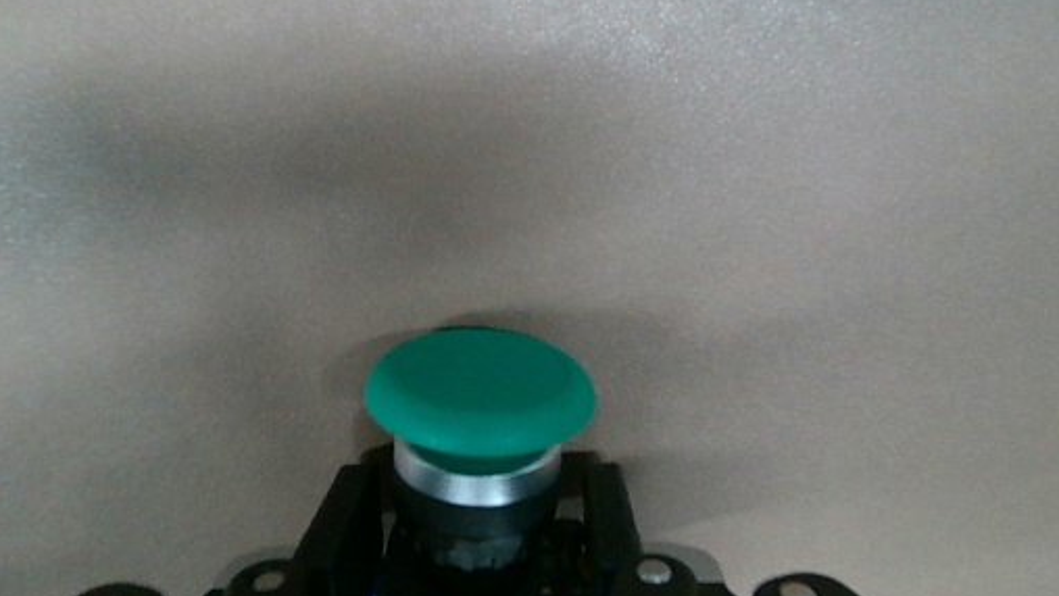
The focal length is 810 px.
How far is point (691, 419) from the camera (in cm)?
15.5
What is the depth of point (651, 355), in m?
0.152
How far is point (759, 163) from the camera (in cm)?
14.6
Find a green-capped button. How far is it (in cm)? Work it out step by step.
Position in the image: (465, 390)
Opposite edges: (365, 392), (593, 392)
Span in pixels = 593 - 365 = 228 px
Actual span ≈ 3.7 cm
Depth = focal length × actual span / span in pixels = 810 × 3.7 / 228 = 13.1 cm
